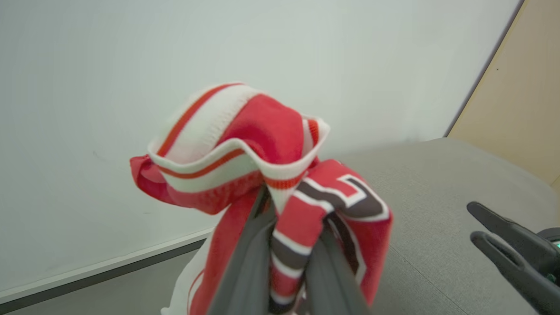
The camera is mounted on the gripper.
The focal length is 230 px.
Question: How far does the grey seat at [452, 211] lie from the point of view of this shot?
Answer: 20.8 inches

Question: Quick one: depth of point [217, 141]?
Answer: 3.6 inches

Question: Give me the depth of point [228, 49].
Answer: 18.7 inches

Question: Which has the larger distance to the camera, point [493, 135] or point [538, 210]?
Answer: point [493, 135]

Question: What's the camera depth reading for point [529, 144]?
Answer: 42.1 inches

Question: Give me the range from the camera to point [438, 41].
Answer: 35.1 inches

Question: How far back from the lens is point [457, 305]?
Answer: 14.6 inches

